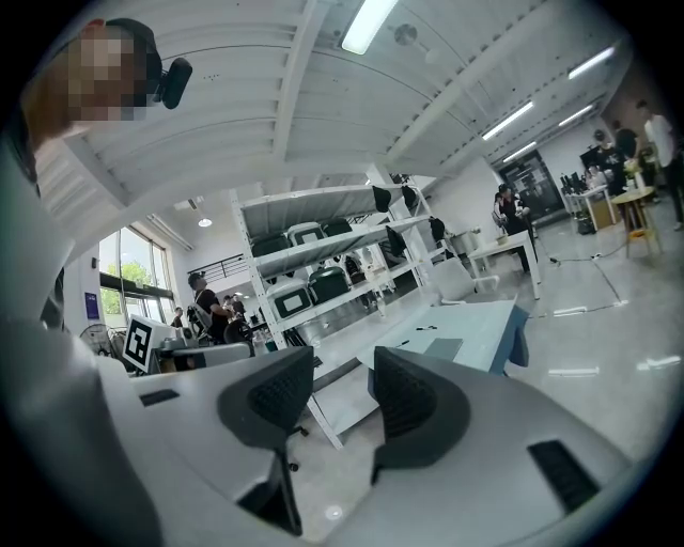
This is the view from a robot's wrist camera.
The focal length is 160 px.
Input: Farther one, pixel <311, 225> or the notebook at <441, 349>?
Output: Pixel <311, 225>
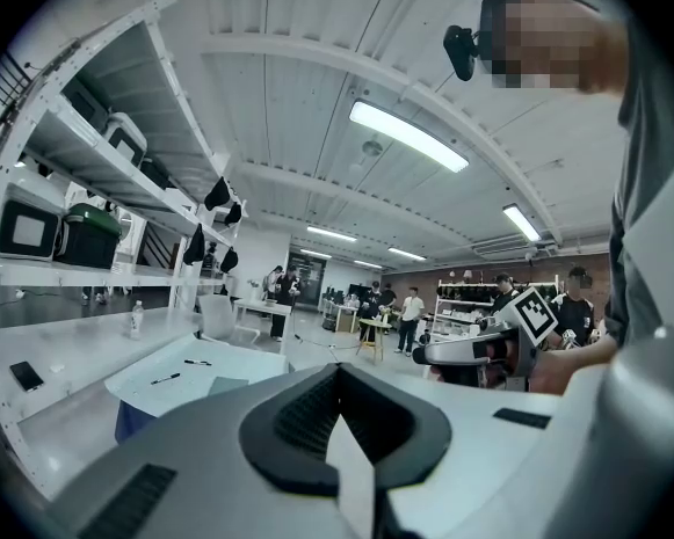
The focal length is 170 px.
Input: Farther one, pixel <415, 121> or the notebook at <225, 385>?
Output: Pixel <415, 121>
